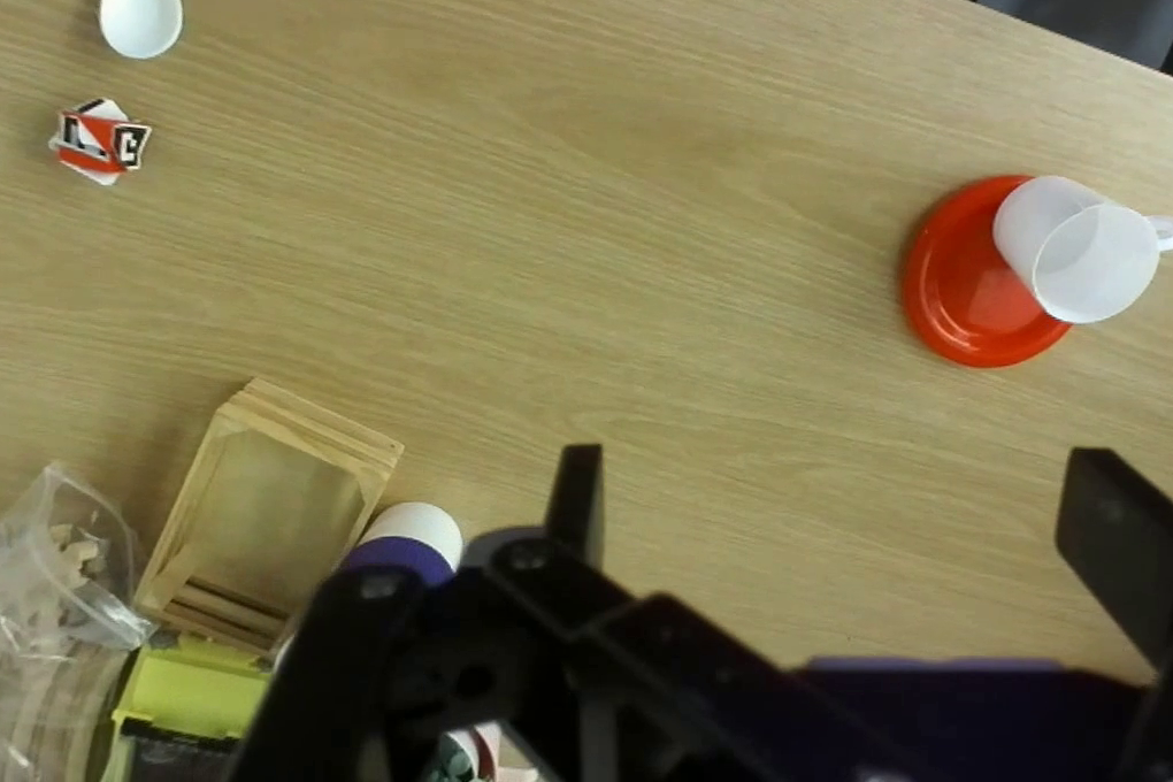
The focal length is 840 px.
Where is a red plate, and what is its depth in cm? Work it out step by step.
Location: (967, 303)
Opposite edges: (951, 193), (998, 367)
Apparent size = √((998 - 951)² + (367 - 193)²) = 180 px
Real size ≈ 13.0 cm
Depth = focal length × real size / apparent size = 840 × 13.0 / 180 = 60.7 cm
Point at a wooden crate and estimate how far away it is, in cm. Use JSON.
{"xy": [309, 419], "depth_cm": 57.1}
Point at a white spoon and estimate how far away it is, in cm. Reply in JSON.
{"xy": [139, 12], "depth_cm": 49.7}
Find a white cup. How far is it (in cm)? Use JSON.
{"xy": [1076, 248], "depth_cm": 51.2}
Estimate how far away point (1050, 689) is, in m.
0.093
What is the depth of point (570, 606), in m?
0.105
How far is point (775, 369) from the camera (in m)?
0.608
